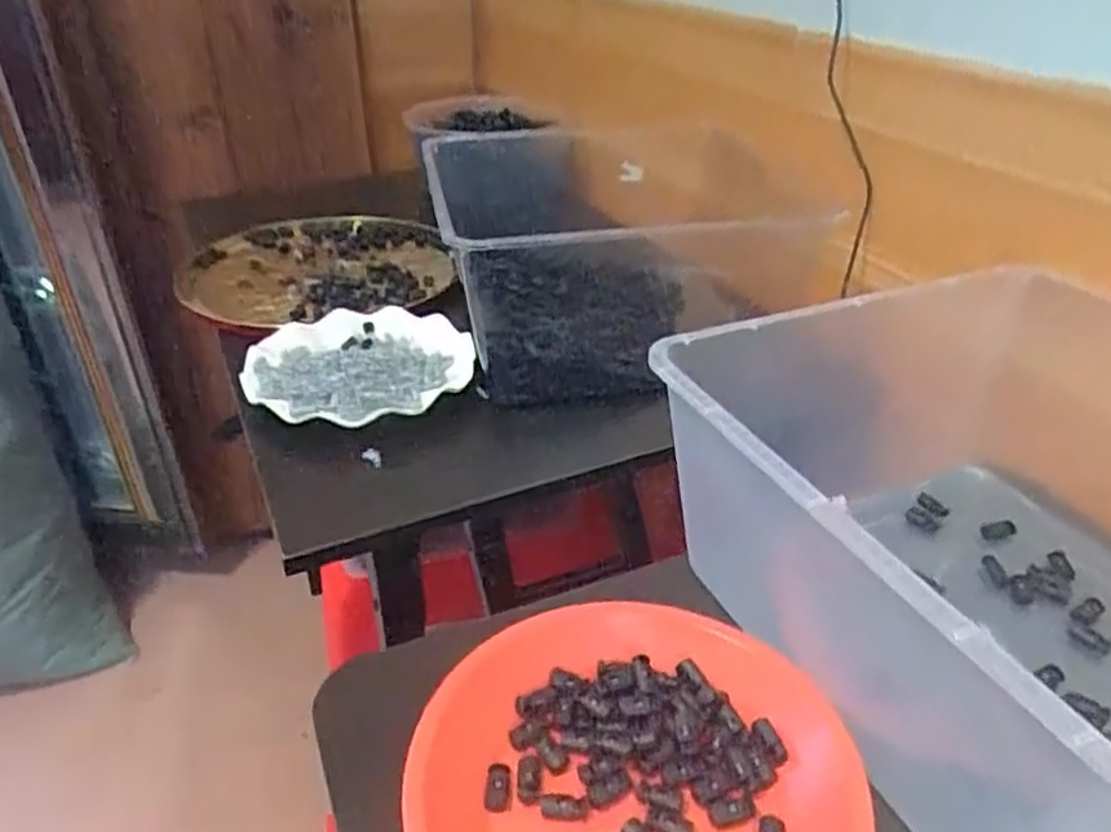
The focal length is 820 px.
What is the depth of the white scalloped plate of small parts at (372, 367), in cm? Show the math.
Endpoints: (240, 372), (476, 359)
True span ≈ 19.8 cm
Apparent span = √((476 - 240)² + (372 - 359)²) = 236 px
Depth = focal length × true span / apparent span = 820 × 19.8 / 236 = 68.8 cm
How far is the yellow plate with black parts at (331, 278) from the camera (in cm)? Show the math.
Endpoints: (174, 292), (448, 248)
True span ≈ 30.7 cm
Apparent span = √((448 - 174)² + (292 - 248)²) = 278 px
Depth = focal length × true span / apparent span = 820 × 30.7 / 278 = 90.6 cm
